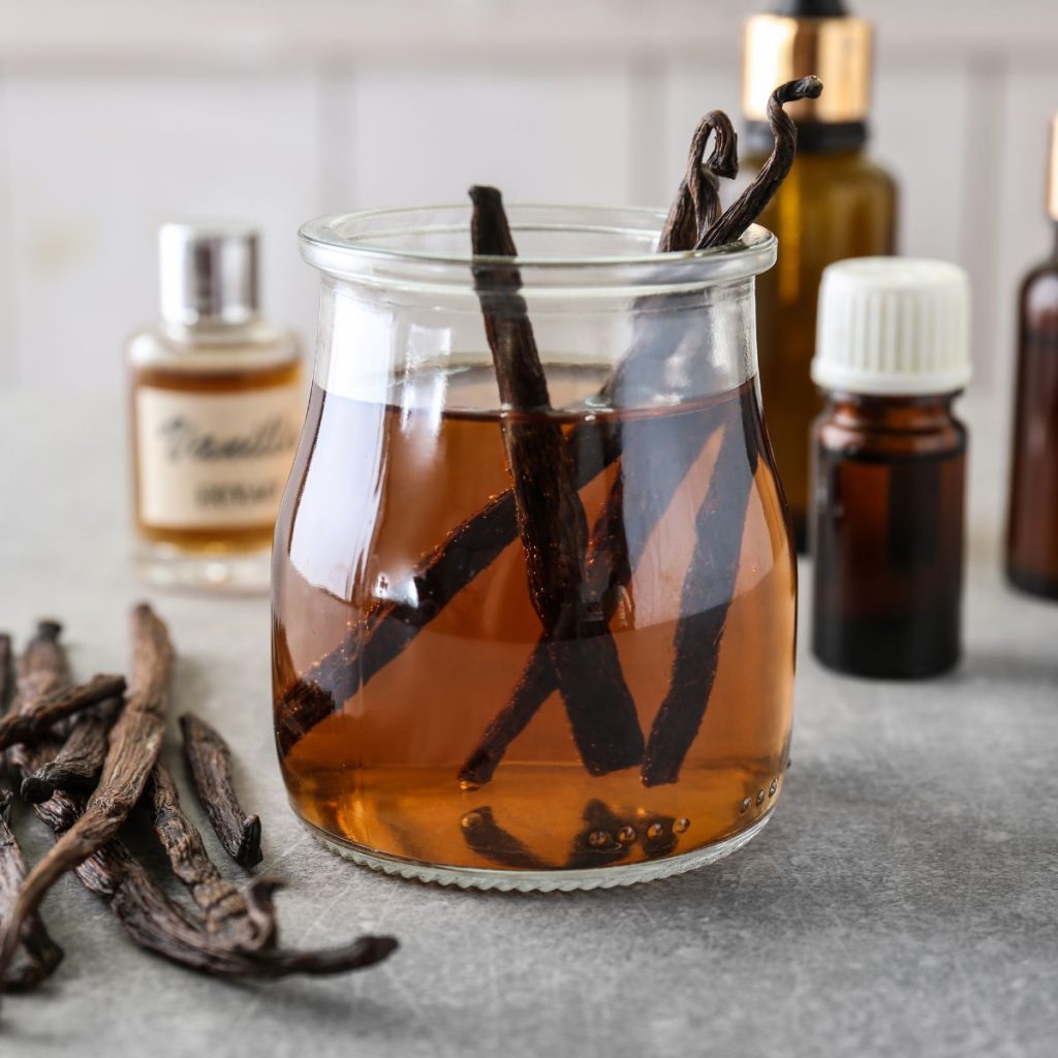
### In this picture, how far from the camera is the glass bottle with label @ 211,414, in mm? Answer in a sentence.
The distance from the camera to the glass bottle with label @ 211,414 is 508 millimeters.

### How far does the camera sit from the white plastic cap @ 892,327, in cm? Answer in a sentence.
In this image, the depth of the white plastic cap @ 892,327 is roughly 43.6 centimeters.

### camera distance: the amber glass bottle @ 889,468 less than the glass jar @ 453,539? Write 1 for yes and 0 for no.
0

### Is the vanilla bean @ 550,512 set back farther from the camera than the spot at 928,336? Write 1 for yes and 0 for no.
0

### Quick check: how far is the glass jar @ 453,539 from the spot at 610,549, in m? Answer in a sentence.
The segment joining the glass jar @ 453,539 and the spot at 610,549 has a length of 0.021 meters.

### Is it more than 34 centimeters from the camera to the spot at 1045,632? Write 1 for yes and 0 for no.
1

